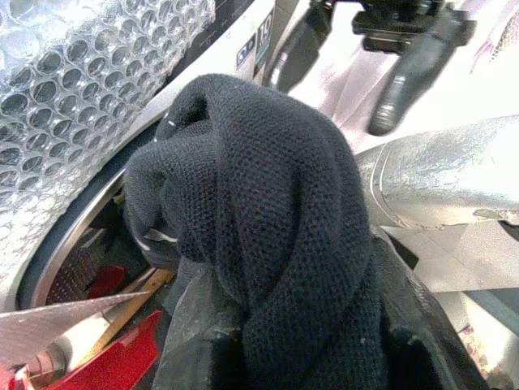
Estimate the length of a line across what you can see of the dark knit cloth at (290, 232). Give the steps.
Real size ≈ 3.9 cm
Edge pixels: (179, 249), (366, 221)
Size in the image = √((366 - 179)² + (249 - 221)²) = 189 px
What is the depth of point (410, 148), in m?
0.302
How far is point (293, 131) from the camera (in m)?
0.061
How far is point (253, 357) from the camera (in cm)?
5.7
